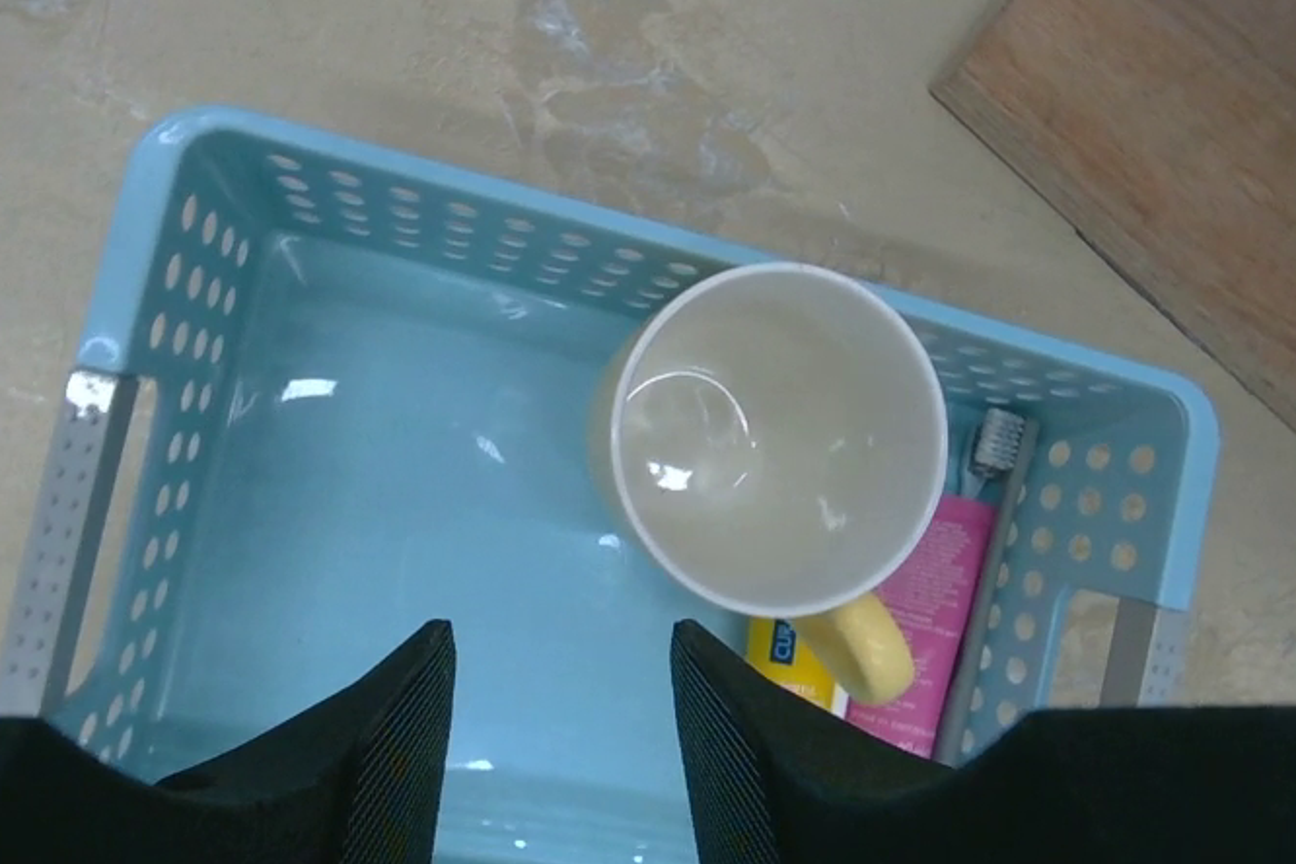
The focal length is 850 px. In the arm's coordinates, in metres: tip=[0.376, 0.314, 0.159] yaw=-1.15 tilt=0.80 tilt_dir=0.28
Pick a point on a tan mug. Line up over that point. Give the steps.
Tan mug: at (771, 407)
Where the gripper would land: (504, 551)
Error right in the picture ≈ 0.079 m
Error up in the picture ≈ 0.046 m
Picture right, in the arm's axes = (cos(yaw), sin(yaw)) = (cos(-1.15), sin(-1.15)) = (0.408, -0.913)
Picture up, in the arm's axes = (-sin(yaw), cos(yaw)) = (0.913, 0.408)
Move = error right × picture right + error up × picture up = 0.079 × (0.408, -0.913) + 0.046 × (0.913, 0.408) = (0.074, -0.053) m
Goal = tip + move = (0.376, 0.314) + (0.074, -0.053) = (0.450, 0.261) m
Distance to move = √(0.074² + (-0.053)²) = 0.091 m
Already lined up (within 0.02 m)? 0.091 ≥ 0.02, so no
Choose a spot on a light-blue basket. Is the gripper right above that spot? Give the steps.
Light-blue basket: at (370, 306)
Where the gripper would land: (504, 551)
Error right in the picture ≈ -0.044 m
Error up in the picture ≈ 0.081 m
Picture right, in the arm's axes = (cos(yaw), sin(yaw)) = (cos(-1.15), sin(-1.15)) = (0.408, -0.913)
Picture up, in the arm's axes = (-sin(yaw), cos(yaw)) = (0.913, 0.408)
Move = error right × picture right + error up × picture up = -0.044 × (0.408, -0.913) + 0.081 × (0.913, 0.408) = (0.056, 0.073) m
Goal = tip + move = (0.376, 0.314) + (0.056, 0.073) = (0.432, 0.387) m
Distance to move = √(0.056² + 0.073²) = 0.092 m
Lined up (within 0.02 m)? 0.092 ≥ 0.02, so no
